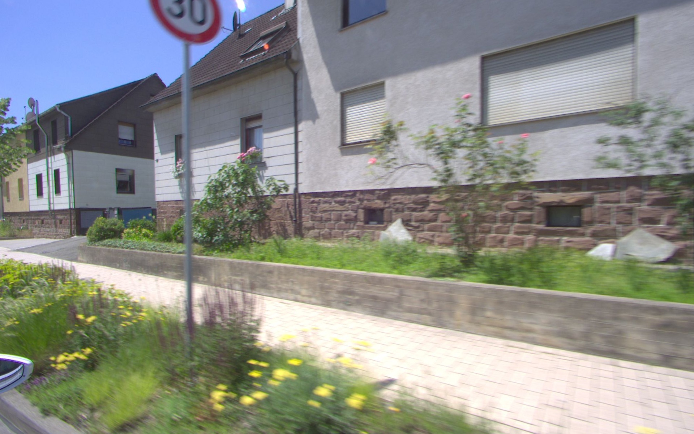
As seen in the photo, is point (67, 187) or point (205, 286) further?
point (67, 187)

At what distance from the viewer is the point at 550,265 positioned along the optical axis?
14.2 feet

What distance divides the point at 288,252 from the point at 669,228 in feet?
20.0

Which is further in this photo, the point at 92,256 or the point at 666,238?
the point at 92,256

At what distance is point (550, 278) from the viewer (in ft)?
13.7

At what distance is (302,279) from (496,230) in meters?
3.67

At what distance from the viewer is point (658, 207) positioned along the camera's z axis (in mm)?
5277

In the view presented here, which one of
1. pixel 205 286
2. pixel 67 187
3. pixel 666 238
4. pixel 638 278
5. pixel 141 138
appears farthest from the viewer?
pixel 141 138

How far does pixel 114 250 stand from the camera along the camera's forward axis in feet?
34.5

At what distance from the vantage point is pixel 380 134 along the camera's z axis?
4986mm

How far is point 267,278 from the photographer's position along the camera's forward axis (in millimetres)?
6446

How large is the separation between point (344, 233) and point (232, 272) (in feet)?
9.46

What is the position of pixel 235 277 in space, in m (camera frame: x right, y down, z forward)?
(-2.21, 1.02, 6.98)

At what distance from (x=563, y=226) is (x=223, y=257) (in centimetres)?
665

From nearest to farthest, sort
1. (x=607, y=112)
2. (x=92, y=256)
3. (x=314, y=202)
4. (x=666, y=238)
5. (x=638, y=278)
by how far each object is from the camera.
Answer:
1. (x=638, y=278)
2. (x=607, y=112)
3. (x=666, y=238)
4. (x=314, y=202)
5. (x=92, y=256)

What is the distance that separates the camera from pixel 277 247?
23.5 feet

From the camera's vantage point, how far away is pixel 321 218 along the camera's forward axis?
915 centimetres

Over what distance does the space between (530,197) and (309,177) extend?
208 inches

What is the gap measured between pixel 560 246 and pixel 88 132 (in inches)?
942

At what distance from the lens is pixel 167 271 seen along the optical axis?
859 centimetres

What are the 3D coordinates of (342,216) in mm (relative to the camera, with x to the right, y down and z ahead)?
(-119, -165, 8797)

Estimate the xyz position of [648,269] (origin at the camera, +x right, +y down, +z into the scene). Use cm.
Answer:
(373, 55, 439)

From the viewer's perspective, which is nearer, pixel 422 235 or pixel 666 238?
pixel 666 238
